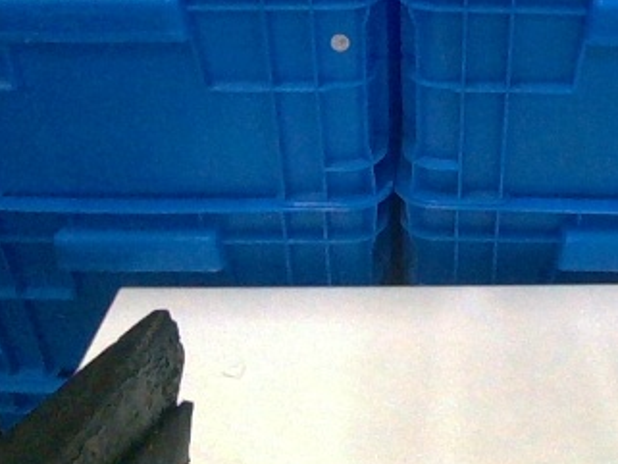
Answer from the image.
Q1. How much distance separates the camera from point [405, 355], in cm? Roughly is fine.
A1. 45 centimeters

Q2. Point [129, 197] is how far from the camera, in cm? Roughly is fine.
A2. 51 centimeters

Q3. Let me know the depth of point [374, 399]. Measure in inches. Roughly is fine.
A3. 17 inches

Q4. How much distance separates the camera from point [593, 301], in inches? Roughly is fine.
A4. 19 inches

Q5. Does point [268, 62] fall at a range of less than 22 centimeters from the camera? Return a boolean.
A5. false

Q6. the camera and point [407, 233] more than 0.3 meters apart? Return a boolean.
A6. true

